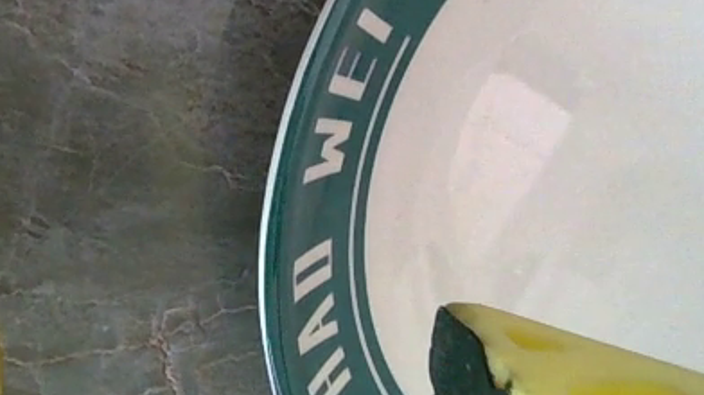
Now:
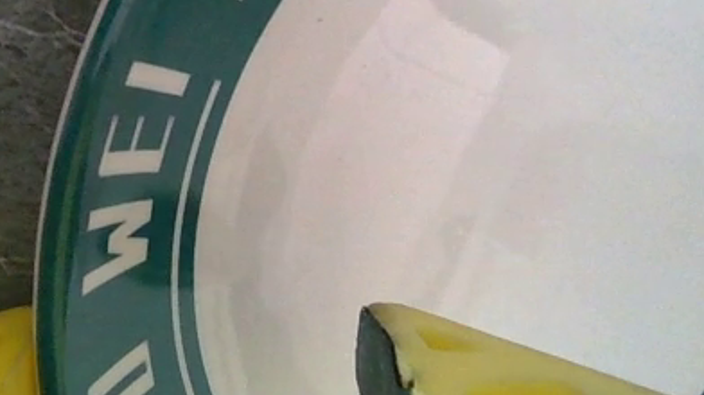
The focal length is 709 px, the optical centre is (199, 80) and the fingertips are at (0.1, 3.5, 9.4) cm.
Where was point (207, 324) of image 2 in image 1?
[371, 239]
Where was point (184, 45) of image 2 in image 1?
[393, 3]
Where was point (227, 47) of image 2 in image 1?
[419, 11]
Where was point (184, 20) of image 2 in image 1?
out of view
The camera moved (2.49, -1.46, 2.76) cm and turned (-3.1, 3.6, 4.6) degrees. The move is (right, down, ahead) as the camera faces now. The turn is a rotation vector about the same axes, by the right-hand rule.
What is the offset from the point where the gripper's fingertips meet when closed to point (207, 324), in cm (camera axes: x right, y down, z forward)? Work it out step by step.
In image 1: (371, 239)
Lens distortion: small
Corrected for the turn = (371, 239) rotated by (3.1, -3.6, -4.6) degrees = (333, 185)
Parallax in y = 185 - 324 = -139 px
Pixels from centre = 185 - 80 = 105 px
Depth = (focal length × move down - pixels from centre × move ahead) / parallax = (709 × (-1.46) - 105 × 2.76) / (-139) = (-1035.14 - 289.8) / (-139) = -1324.94 / (-139) = 9.5 cm
Right of the camera = (x - centre x) × depth / focal length = (207 - 199) × 9.5 / 709 = 0.1 cm
Down from the camera = (y - centre y) × depth / focal length = (324 - 80) × 9.5 / 709 = 3.3 cm
Offset = (right, down, depth) - fingertips = (0.1, 3.3, 9.5) - (0.1, 3.5, 9.4) = (0.0, -0.2, 0.1) cm
Between the fingers? yes
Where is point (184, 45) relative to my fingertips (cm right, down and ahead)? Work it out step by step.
In image 1: (393, 3)
Lens distortion: small
Corrected for the turn = (393, 3) rotated by (3.1, -3.6, -4.6) degrees = (339, -48)
Parallax in x = 339 - 184 = 155 px
Pixels from centre = 339 - 199 = 140 px
Depth = (focal length × move right - pixels from centre × move ahead) / parallax = (709 × 2.49 - 140 × 2.76) / 155 = (1765.41 - 386.4) / 155 = 1379.01 / 155 = 8.9 cm
Right of the camera = (x - centre x) × depth / focal length = (184 - 199) × 8.9 / 709 = -0.2 cm
Down from the camera = (y - centre y) × depth / focal length = (45 - 80) × 8.9 / 709 = -0.4 cm
Offset = (right, down, depth) - fingertips = (-0.2, -0.4, 8.9) - (0.1, 3.5, 9.4) = (-0.3, -3.9, -0.5) cm
Between the fingers? no
